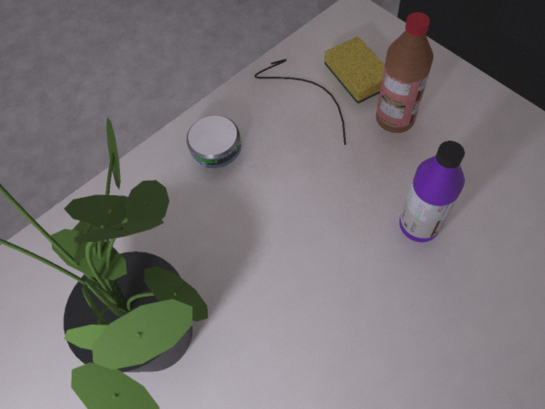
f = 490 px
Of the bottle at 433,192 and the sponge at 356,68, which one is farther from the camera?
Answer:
the sponge
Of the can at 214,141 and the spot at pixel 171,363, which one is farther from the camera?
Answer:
the can at 214,141
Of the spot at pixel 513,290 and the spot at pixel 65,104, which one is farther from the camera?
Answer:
the spot at pixel 65,104
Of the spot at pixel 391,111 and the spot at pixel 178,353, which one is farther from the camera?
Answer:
the spot at pixel 391,111
